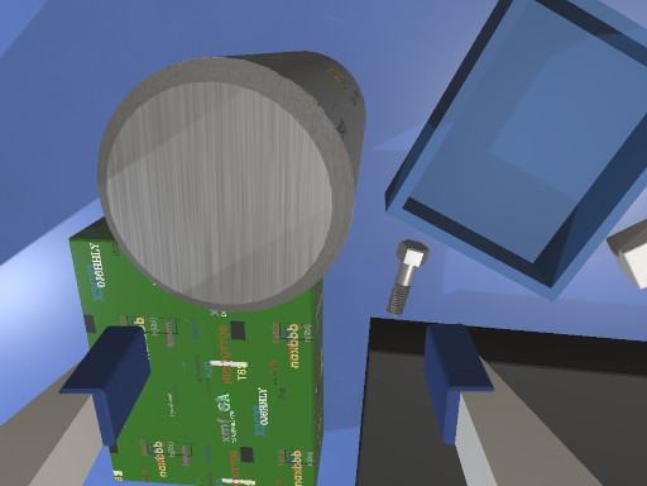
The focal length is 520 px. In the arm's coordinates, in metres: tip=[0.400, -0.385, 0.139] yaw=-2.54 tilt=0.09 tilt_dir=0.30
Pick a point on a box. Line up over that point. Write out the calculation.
Box: pixel (209, 379)
Where the gripper would land: (331, 196)
Gap right in the image ~ -0.051 m
Gap up in the image ~ -0.071 m
Image right, in the arm's axes = (cos(yaw), sin(yaw)) = (cos(-2.54), sin(-2.54)) = (-0.824, -0.566)
Image up, in the arm's axes = (-sin(yaw), cos(yaw)) = (0.566, -0.824)
Move = gap right * image right + gap up * image up = -0.051 * (-0.824, -0.566) + (-0.071) * (0.566, -0.824) = (0.002, 0.087) m
Target = tip + move = (0.400, -0.385) + (0.002, 0.087) = (0.402, -0.298) m
Distance to move = sqrt(0.002**2 + 0.087**2) = 0.087 m
Lined up before the move (within 0.02 m)? 0.087 >= 0.02, so no
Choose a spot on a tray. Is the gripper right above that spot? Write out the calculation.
Tray: pixel (533, 142)
Where the gripper would land: (331, 196)
Gap right in the image ~ 0.086 m
Gap up in the image ~ 0.026 m
Image right, in the arm's axes = (cos(yaw), sin(yaw)) = (cos(-2.54), sin(-2.54)) = (-0.824, -0.566)
Image up, in the arm's axes = (-sin(yaw), cos(yaw)) = (0.566, -0.824)
Move = gap right * image right + gap up * image up = 0.086 * (-0.824, -0.566) + 0.026 * (0.566, -0.824) = (-0.056, -0.070) m
Target = tip + move = (0.400, -0.385) + (-0.056, -0.070) = (0.344, -0.455) m
Distance to move = sqrt((-0.056)**2 + (-0.070)**2) = 0.090 m
Lined up (within 0.02 m)? 0.090 >= 0.02, so no
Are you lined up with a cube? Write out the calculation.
Cube: pixel (632, 252)
Where the gripper would land: (331, 196)
Gap right in the image ~ 0.127 m
Gap up in the image ~ -0.017 m
Image right, in the arm's axes = (cos(yaw), sin(yaw)) = (cos(-2.54), sin(-2.54)) = (-0.824, -0.566)
Image up, in the arm's axes = (-sin(yaw), cos(yaw)) = (0.566, -0.824)
Move = gap right * image right + gap up * image up = 0.127 * (-0.824, -0.566) + (-0.017) * (0.566, -0.824) = (-0.114, -0.058) m
Target = tip + move = (0.400, -0.385) + (-0.114, -0.058) = (0.286, -0.443) m
Distance to move = sqrt((-0.114)**2 + (-0.058)**2) = 0.128 m
Lined up (within 0.02 m)? 0.128 >= 0.02, so no
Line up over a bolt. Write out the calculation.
Bolt: pixel (406, 272)
Where the gripper would land: (331, 196)
Gap right in the image ~ 0.035 m
Gap up in the image ~ -0.032 m
Image right, in the arm's axes = (cos(yaw), sin(yaw)) = (cos(-2.54), sin(-2.54)) = (-0.824, -0.566)
Image up, in the arm's axes = (-sin(yaw), cos(yaw)) = (0.566, -0.824)
Move = gap right * image right + gap up * image up = 0.035 * (-0.824, -0.566) + (-0.032) * (0.566, -0.824) = (-0.047, 0.007) m
Target = tip + move = (0.400, -0.385) + (-0.047, 0.007) = (0.353, -0.378) m
Distance to move = sqrt((-0.047)**2 + 0.007**2) = 0.048 m
Lined up before the move (within 0.02 m)? 0.048 >= 0.02, so no
